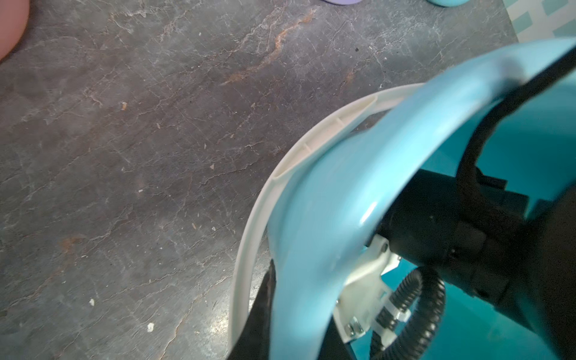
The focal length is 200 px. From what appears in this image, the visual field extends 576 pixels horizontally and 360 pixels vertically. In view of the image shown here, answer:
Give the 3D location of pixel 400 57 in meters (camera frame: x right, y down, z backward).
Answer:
(0.184, -0.183, -0.333)

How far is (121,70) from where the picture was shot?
0.739 ft

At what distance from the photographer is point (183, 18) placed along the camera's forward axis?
9.79 inches

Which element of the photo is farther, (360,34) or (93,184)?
(360,34)

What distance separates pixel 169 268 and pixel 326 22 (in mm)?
372

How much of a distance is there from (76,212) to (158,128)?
0.364 ft

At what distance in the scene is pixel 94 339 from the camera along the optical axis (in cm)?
19.4

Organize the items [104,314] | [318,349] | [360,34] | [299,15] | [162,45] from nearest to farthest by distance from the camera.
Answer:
1. [318,349]
2. [104,314]
3. [162,45]
4. [299,15]
5. [360,34]

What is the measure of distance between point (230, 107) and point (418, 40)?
343 millimetres

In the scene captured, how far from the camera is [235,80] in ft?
0.843

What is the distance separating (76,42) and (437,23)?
53.8cm

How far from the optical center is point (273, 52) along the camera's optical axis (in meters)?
0.275

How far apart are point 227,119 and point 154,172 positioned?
0.099m

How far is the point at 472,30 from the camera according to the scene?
0.390 metres

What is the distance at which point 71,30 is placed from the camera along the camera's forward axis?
8.56 inches

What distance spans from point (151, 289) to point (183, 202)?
0.088 m

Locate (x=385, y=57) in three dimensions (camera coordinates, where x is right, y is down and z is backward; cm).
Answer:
(15.4, -17.8, -32.4)

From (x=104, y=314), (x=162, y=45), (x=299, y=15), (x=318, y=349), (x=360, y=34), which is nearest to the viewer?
(x=318, y=349)

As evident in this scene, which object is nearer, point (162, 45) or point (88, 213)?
point (88, 213)

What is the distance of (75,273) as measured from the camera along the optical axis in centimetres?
19.6

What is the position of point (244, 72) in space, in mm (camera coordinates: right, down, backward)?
(-59, -126, -261)

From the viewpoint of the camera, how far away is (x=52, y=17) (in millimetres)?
214

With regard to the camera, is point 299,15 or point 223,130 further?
point 299,15
